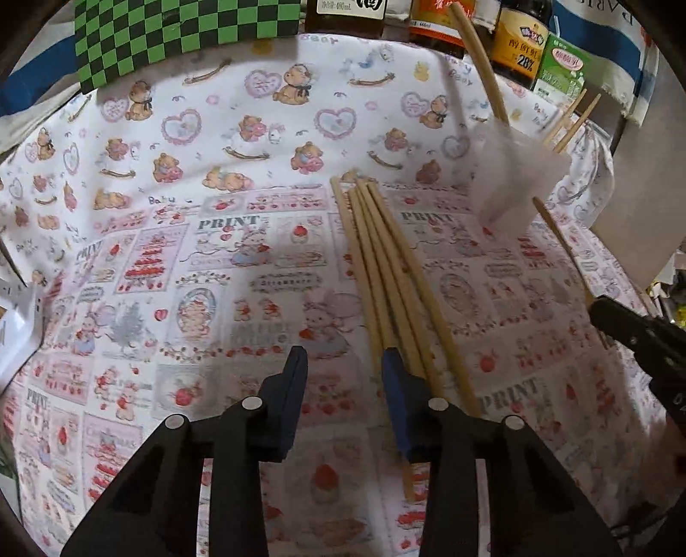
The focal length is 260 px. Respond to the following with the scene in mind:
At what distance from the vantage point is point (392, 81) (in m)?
0.170

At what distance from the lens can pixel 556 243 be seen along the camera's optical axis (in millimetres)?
235

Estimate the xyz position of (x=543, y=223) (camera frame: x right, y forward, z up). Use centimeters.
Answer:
(25.7, 25.7, 7.9)

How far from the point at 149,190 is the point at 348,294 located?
21.4 cm

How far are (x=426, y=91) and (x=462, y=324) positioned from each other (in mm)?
199

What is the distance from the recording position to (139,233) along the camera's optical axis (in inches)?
7.31

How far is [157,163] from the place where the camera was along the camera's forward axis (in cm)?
17.4

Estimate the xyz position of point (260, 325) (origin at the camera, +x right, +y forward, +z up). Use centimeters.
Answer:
(-4.7, 14.5, -2.3)

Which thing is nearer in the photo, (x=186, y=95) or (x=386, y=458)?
(x=386, y=458)

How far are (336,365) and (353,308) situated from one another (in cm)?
3.8

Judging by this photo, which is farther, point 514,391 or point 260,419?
point 514,391

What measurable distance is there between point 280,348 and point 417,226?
0.152m

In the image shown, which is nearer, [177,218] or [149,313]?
[149,313]

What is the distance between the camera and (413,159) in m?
0.240

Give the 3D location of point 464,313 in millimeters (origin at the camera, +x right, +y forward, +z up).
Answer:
(83, 162, -19)

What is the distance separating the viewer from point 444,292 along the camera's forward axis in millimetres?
172

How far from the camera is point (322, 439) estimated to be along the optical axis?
109mm

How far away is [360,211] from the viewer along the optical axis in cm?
21.1

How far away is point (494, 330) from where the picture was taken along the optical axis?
155mm

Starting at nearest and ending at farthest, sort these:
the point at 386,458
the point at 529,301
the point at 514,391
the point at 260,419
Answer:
the point at 260,419
the point at 386,458
the point at 514,391
the point at 529,301

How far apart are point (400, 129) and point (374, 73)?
62mm

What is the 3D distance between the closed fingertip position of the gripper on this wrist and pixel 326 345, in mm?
13

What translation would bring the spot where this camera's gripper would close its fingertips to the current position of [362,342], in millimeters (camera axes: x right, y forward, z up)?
(12, 14, 3)

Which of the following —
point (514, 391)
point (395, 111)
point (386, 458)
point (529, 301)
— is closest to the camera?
point (386, 458)

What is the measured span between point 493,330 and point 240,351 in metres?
0.159

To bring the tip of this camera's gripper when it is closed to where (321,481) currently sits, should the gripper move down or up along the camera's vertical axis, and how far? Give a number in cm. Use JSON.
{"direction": "down", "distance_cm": 5.5}

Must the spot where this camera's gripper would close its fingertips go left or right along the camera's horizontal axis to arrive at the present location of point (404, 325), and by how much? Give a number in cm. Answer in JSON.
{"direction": "right", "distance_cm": 3.6}
